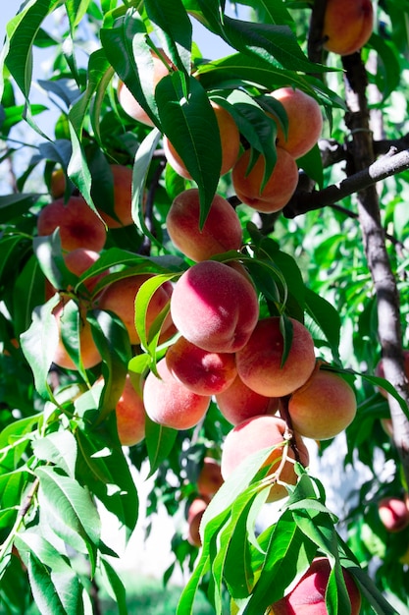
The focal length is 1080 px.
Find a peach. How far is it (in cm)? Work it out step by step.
Position in the image: (215, 307)
Opposite edges: (189, 268), (241, 347)
Apparent size = sqrt((241 - 189)^2 + (347 - 268)^2) = 95 px
Physical size: about 7.5 cm
Distance from the camera = focal length * physical size / apparent size = 1080 * 7.5 / 95 = 85.3 cm
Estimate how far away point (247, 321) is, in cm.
86.9
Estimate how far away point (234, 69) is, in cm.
90.8
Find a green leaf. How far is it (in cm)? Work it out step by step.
Position in the image: (192, 133)
Opposite edges: (173, 74), (202, 225)
Apparent size = sqrt((202 - 173)^2 + (225 - 74)^2) = 154 px
Physical size: about 11.1 cm
Distance from the camera = focal length * physical size / apparent size = 1080 * 11.1 / 154 = 77.8 cm
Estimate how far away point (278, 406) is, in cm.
93.6
